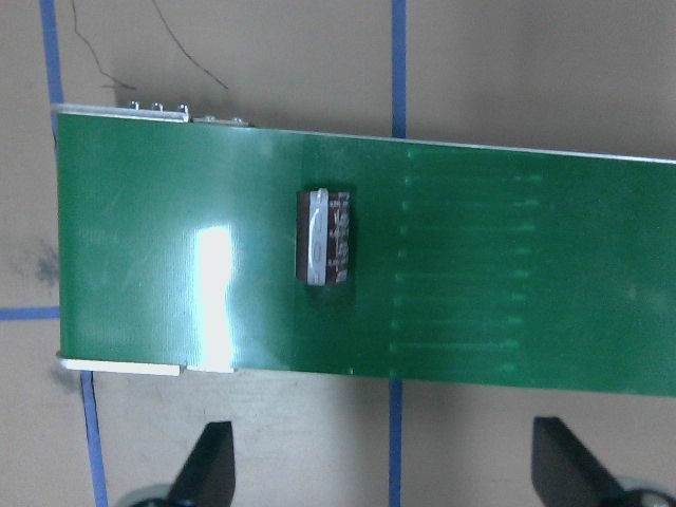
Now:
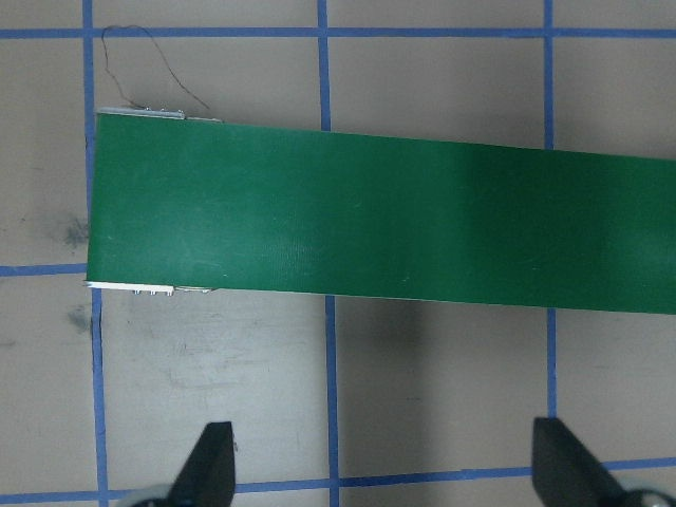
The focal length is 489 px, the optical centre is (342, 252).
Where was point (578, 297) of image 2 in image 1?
out of view
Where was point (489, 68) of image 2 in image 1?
[646, 20]
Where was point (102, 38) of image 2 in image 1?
out of view
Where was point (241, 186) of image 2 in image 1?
[274, 224]
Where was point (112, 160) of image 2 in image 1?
[82, 184]
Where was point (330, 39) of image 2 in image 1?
out of view
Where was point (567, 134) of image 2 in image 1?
out of view
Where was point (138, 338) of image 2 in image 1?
[143, 401]
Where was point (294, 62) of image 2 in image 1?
[349, 15]
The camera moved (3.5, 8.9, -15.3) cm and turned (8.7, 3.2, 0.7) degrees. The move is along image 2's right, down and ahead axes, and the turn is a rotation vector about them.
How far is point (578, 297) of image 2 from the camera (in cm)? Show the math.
Match in image 1: out of view, so can't triangulate
Estimated depth ~ 46.8 cm
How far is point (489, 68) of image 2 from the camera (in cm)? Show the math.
Match in image 1: (646, 20)
Lens distortion: small
Corrected for the turn = (646, 20) rotated by (-8.7, -3.2, -0.7) degrees = (592, 108)
Disparity in x = 592 - 489 = 103 px
Pixels from centre = 592 - 342 = 250 px
Depth = (focal length * move right - pixels from centre * move ahead) / disparity = (489 * 3.5 - 250 * (-15.3)) / 103 = (1711.5 - (-3825)) / 103 = 5536.5 / 103 = 53.8 cm
